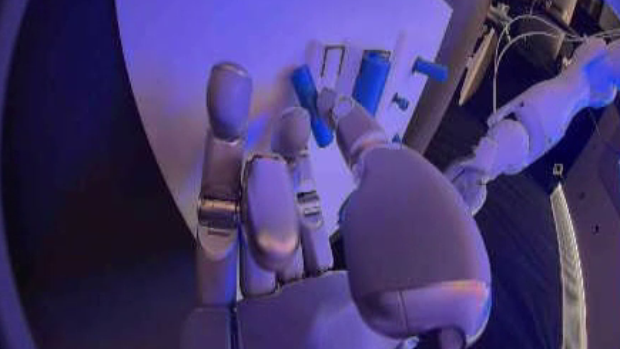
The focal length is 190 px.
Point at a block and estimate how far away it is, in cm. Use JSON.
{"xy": [374, 77], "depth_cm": 14.6}
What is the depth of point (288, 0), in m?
0.10
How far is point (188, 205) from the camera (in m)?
0.12
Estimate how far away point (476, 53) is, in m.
1.19
